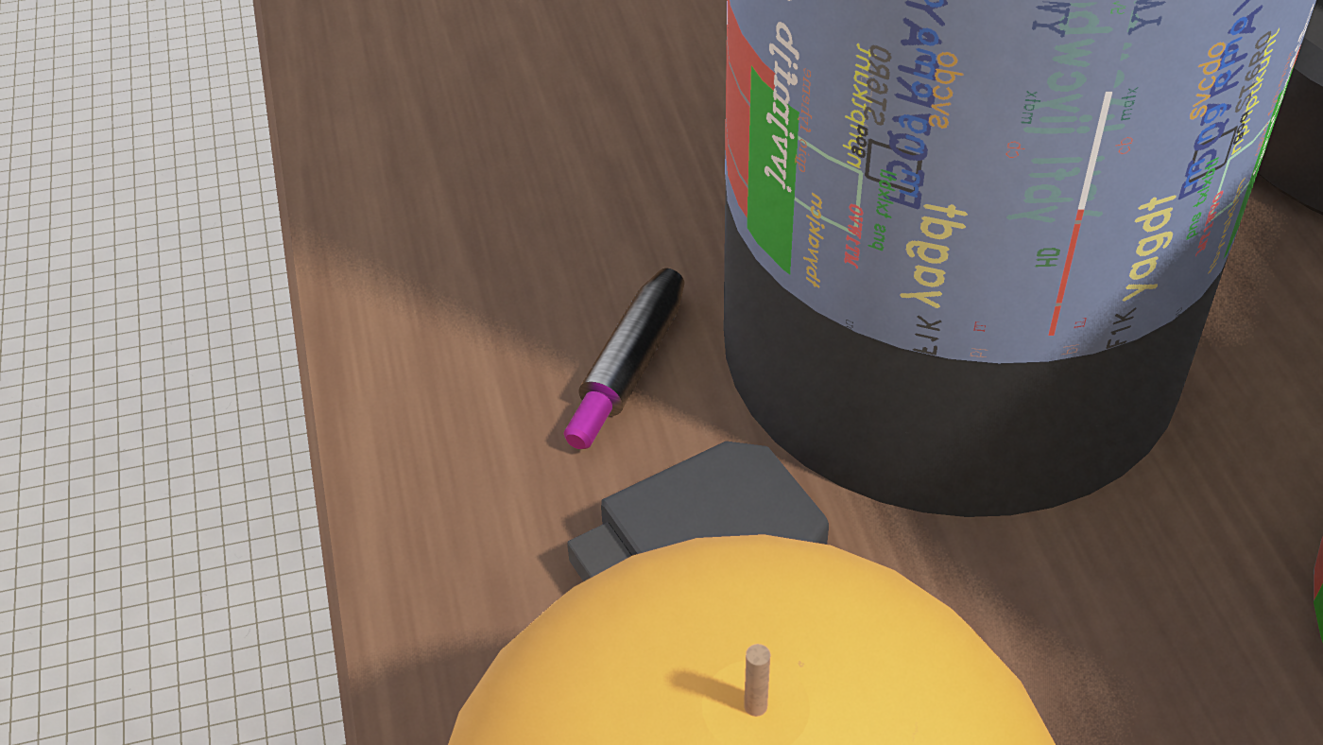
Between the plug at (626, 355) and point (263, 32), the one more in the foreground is the plug at (626, 355).
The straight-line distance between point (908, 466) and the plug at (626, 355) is 6cm.
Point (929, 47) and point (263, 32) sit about 22cm from each other.
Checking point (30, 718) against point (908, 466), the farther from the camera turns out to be point (30, 718).
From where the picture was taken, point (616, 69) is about 36cm away.
